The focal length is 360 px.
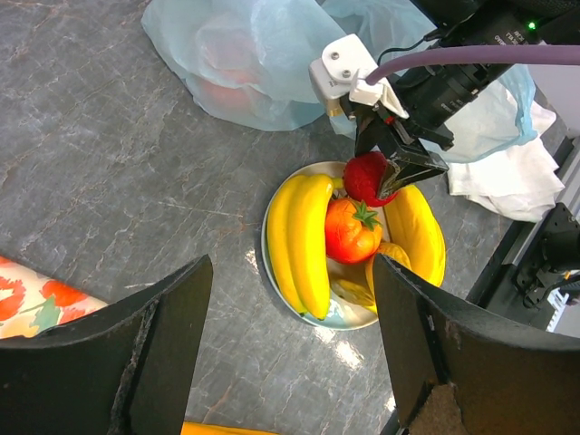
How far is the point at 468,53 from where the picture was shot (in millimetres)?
176

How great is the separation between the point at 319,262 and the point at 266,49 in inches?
8.19

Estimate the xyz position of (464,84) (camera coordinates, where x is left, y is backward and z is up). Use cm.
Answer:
(-13.3, -27.7, 10.6)

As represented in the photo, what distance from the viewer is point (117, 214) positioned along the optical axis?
36.2 centimetres

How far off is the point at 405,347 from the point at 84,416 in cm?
8.3

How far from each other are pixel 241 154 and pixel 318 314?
0.671ft

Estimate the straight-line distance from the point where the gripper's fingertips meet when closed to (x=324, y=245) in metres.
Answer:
0.221

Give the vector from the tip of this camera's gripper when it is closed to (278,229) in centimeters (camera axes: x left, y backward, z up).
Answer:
(1.6, -23.5, 0.7)

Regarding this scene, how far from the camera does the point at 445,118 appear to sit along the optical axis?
0.305m

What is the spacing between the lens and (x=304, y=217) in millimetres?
365

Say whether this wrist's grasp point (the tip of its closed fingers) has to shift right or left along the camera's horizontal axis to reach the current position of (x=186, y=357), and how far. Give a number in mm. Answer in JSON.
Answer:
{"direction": "left", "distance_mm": 33}

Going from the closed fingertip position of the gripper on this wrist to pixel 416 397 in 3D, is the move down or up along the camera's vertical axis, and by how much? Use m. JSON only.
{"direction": "down", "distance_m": 0.031}

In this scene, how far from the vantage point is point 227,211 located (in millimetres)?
406

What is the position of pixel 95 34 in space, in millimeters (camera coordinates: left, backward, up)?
(219, -386, 202)

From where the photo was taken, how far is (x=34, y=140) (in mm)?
346

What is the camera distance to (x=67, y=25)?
0.377 meters

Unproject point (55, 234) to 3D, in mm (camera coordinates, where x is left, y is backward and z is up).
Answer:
(231, -338, -15)

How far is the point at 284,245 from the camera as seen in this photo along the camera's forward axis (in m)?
0.380

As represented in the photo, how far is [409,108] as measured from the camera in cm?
29.7

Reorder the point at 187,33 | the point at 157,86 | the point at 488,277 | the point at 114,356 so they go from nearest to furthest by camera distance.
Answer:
the point at 114,356
the point at 187,33
the point at 157,86
the point at 488,277

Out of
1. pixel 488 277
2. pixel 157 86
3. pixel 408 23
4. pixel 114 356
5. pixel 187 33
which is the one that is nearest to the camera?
pixel 114 356

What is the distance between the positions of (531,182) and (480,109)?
0.274 m

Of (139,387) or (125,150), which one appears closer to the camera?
(139,387)

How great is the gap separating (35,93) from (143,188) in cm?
13.9

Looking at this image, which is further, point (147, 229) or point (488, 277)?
point (488, 277)

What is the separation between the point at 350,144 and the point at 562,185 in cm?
40.8
